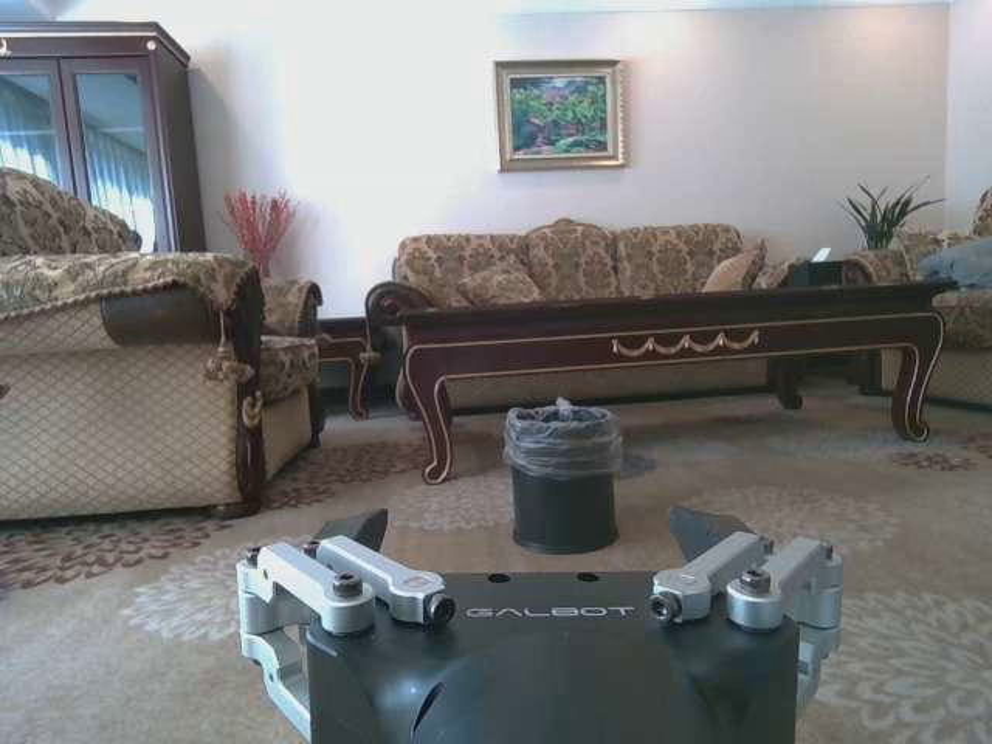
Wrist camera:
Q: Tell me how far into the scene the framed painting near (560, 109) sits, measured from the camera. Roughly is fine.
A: 371 cm.
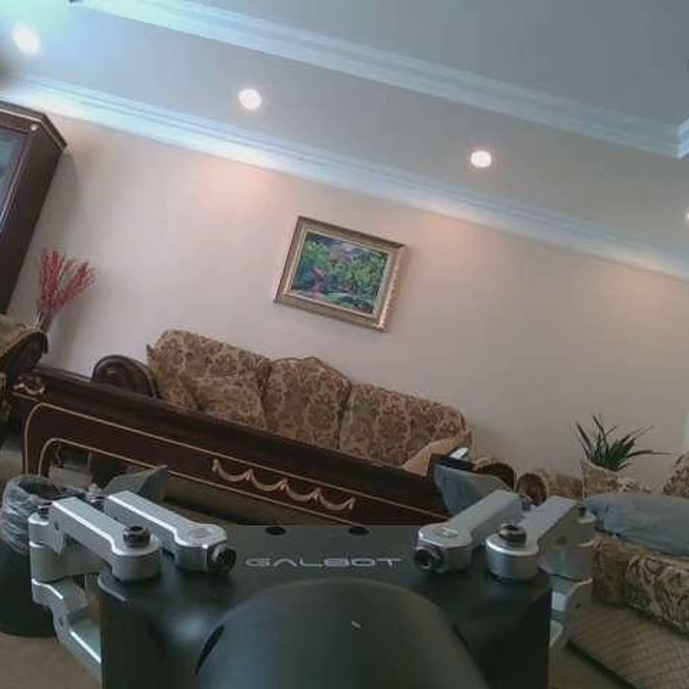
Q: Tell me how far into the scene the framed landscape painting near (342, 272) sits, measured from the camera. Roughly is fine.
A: 393 cm.
